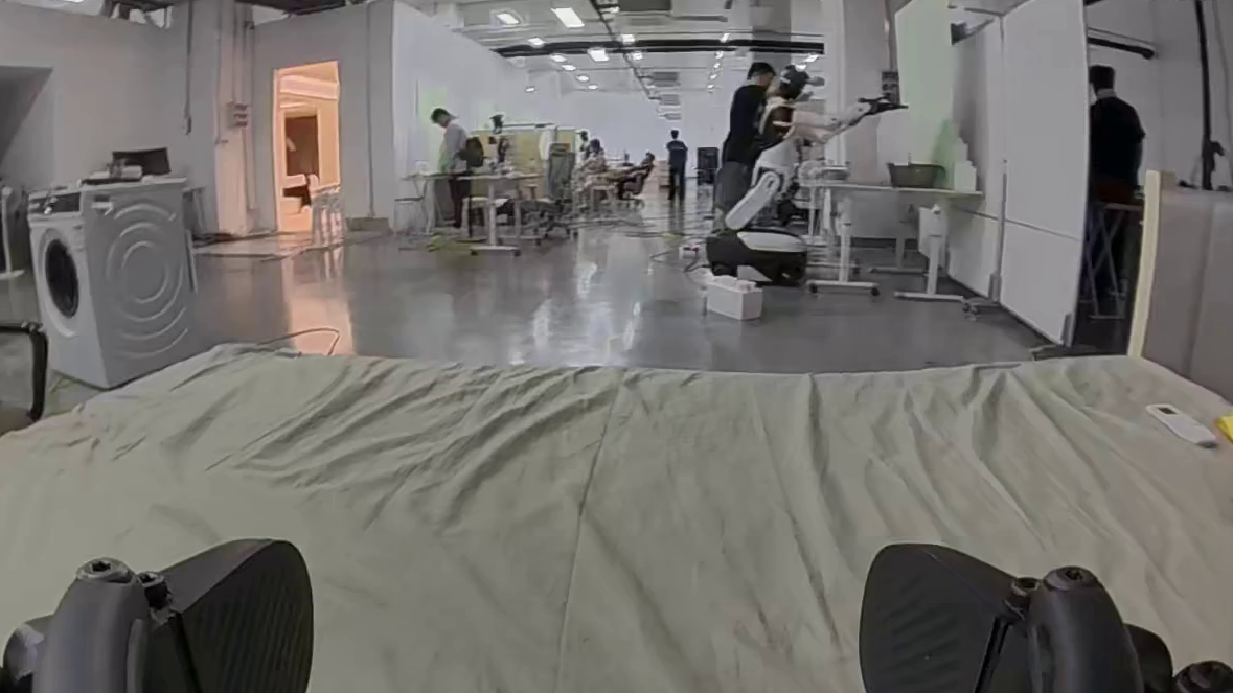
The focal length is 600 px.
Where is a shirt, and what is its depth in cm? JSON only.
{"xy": [747, 104], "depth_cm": 409.6}
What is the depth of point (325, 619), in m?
0.397
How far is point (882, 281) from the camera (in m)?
4.028
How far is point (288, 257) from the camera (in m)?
5.516
